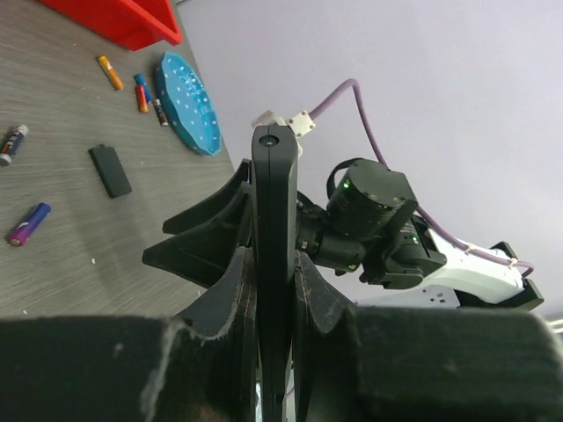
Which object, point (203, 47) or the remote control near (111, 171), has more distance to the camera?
point (203, 47)
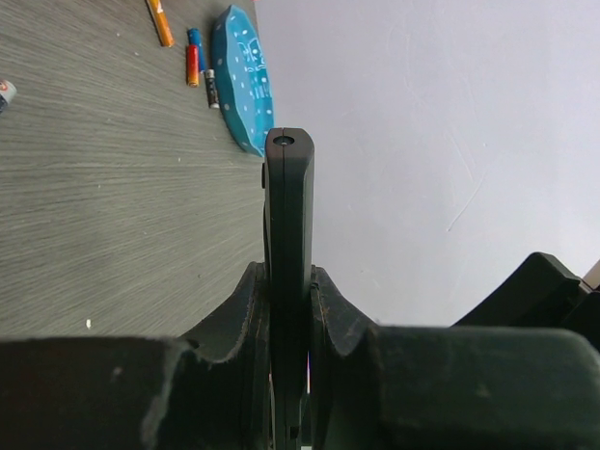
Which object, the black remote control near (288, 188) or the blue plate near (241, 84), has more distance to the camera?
the blue plate
